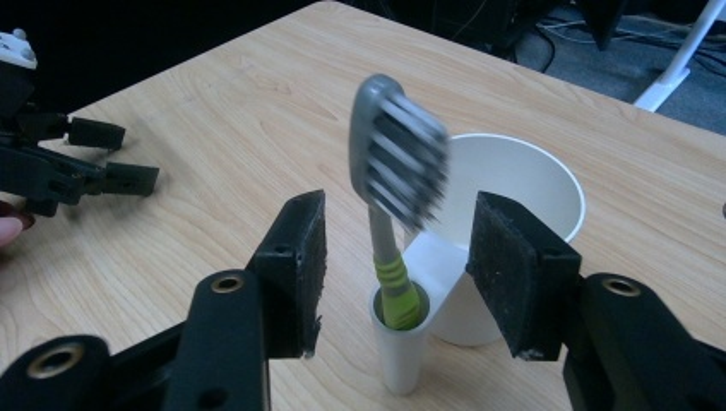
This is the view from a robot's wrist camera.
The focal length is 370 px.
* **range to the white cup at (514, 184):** 19.3 centimeters
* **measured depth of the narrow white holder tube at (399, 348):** 13.5 centimeters
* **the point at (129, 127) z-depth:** 37.7 centimeters
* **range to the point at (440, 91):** 38.2 centimeters
